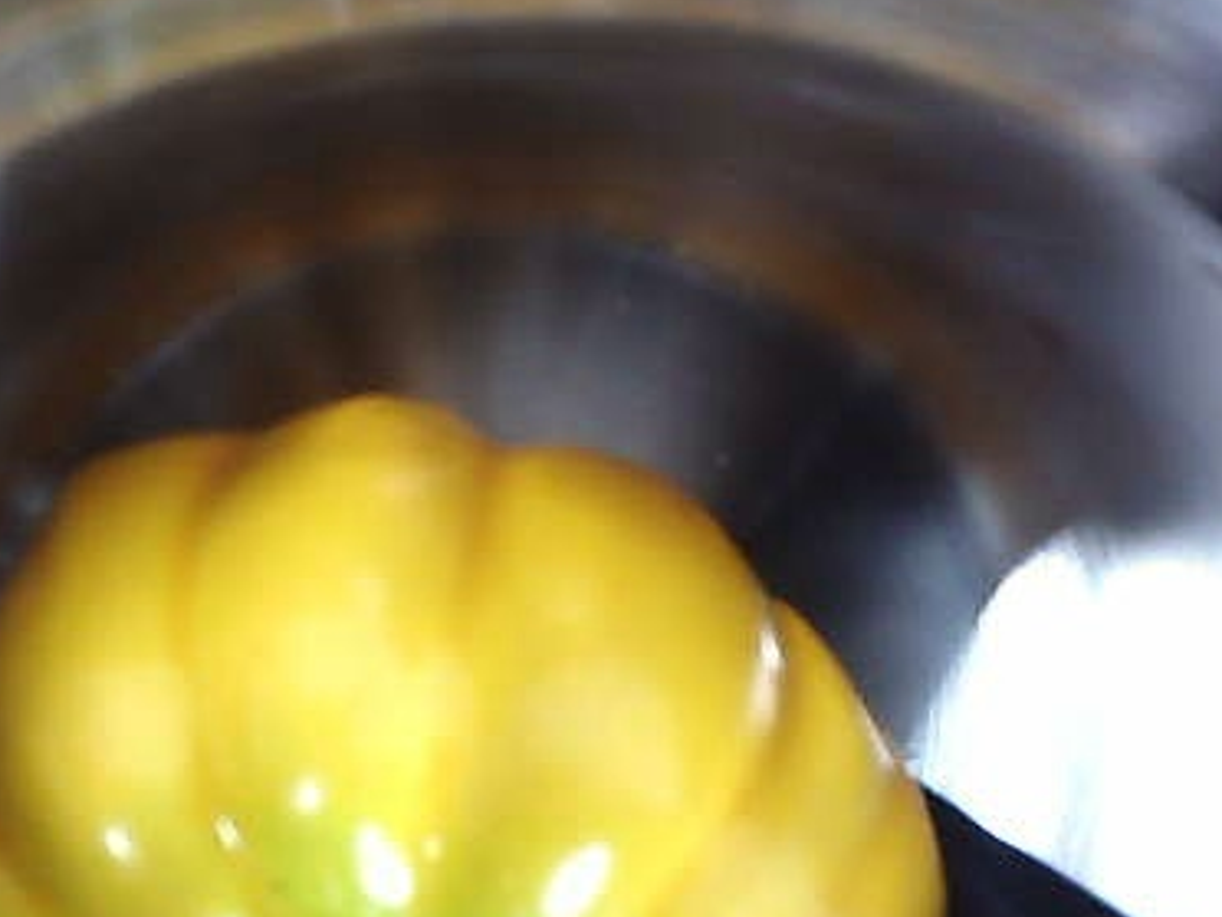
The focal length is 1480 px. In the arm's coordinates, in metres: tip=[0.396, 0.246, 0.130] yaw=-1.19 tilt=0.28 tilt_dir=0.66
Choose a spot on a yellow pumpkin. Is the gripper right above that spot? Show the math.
Yellow pumpkin: at (402, 737)
Going straight down, the gripper lands at: (405, 825)
Offset right in the picture ≈ 0.002 m
Offset up in the picture ≈ 0.019 m
Picture right, in the arm's axes = (cos(yaw), sin(yaw)) = (cos(-1.19), sin(-1.19)) = (0.372, -0.928)
Picture up, in the arm's axes = (-sin(yaw), cos(yaw)) = (0.928, 0.372)
Move = offset right × picture right + offset up × picture up = 0.002 × (0.372, -0.928) + 0.019 × (0.928, 0.372) = (0.018, 0.005) m
Target = tip + move = (0.396, 0.246) + (0.018, 0.005) = (0.414, 0.251) m
Distance to move = √(0.018² + 0.005²) = 0.019 m
Lined up (within 0.02 m)? 0.019 < 0.02, so yes
